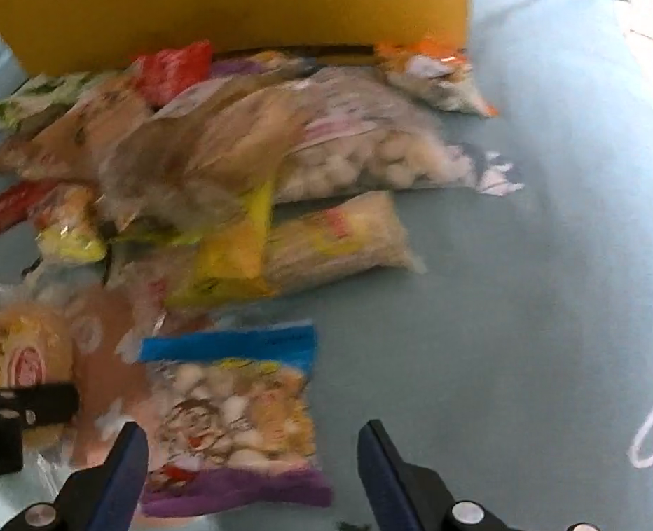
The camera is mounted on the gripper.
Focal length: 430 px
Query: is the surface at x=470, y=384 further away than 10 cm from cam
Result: yes
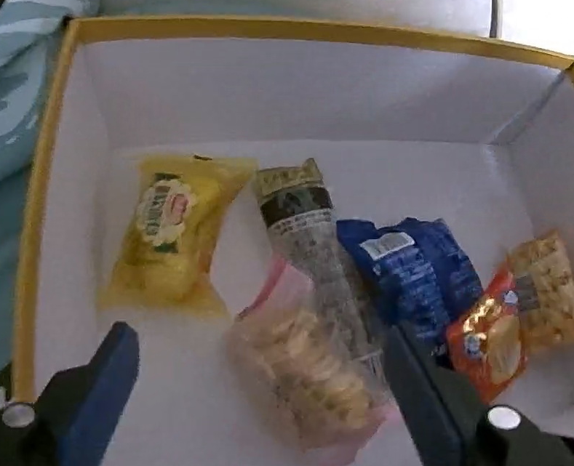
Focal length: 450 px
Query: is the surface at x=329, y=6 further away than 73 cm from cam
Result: no
